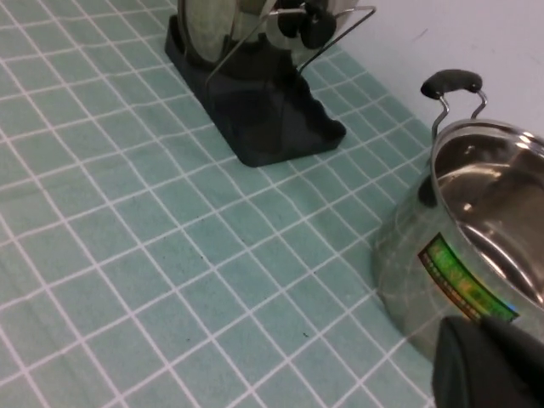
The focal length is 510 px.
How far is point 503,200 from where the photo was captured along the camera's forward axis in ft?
1.731

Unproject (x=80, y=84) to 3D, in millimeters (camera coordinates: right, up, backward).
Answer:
(-185, 127, -506)

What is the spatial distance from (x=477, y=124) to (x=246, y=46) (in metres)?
0.235

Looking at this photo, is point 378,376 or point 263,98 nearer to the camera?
point 378,376

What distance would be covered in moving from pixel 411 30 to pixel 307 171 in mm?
261

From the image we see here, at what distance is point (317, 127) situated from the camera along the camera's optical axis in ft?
1.948

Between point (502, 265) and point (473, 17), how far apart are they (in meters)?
0.293

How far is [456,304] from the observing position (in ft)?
1.331

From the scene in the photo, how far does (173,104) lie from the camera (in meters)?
0.537

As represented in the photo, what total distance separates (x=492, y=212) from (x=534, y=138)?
0.083 meters

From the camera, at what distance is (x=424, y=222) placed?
0.420m

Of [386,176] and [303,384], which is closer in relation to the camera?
[303,384]

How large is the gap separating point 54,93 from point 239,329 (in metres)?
0.282

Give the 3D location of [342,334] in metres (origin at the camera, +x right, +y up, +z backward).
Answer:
(0.061, -0.101, -0.438)

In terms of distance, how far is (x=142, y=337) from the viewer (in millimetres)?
374

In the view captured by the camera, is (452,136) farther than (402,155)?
No

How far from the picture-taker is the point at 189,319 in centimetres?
39.6

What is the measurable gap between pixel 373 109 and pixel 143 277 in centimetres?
39.9

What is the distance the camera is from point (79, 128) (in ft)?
1.548

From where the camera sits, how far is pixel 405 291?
446 millimetres

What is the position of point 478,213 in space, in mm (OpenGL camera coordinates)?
(216, 2, -538)
